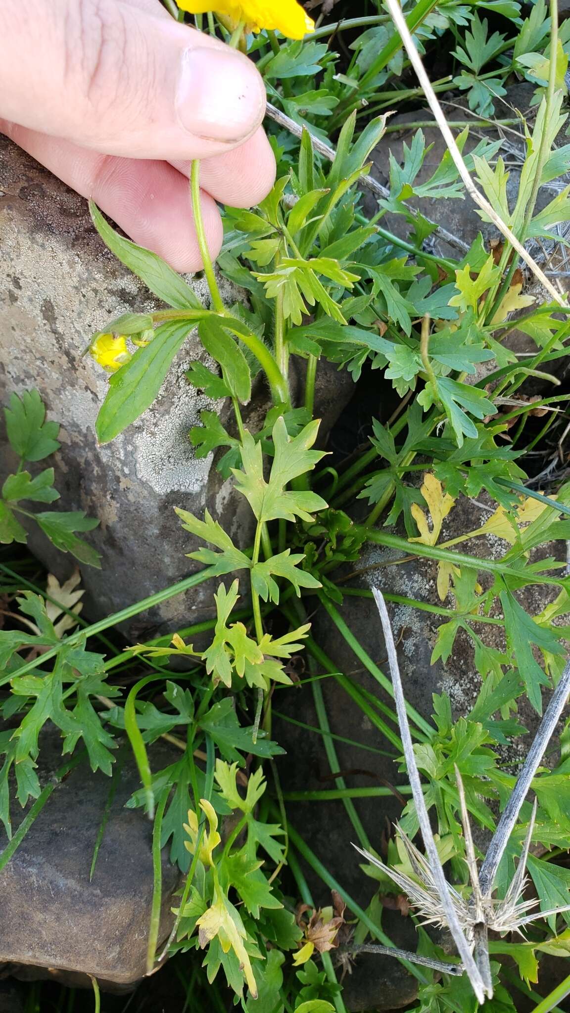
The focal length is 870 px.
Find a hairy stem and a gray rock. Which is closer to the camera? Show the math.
Hairy stem: pixel (202, 237), depth ≈ 14.2 cm
Gray rock: pixel (358, 728), depth ≈ 21.3 cm
Depths: 14.2 < 21.3
Closer to the camera: hairy stem
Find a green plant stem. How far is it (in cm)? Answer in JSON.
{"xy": [452, 557], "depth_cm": 18.3}
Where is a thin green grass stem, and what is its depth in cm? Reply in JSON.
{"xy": [116, 619], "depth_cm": 17.7}
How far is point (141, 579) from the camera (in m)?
0.21
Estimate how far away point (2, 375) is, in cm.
20.0
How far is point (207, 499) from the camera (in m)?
0.20
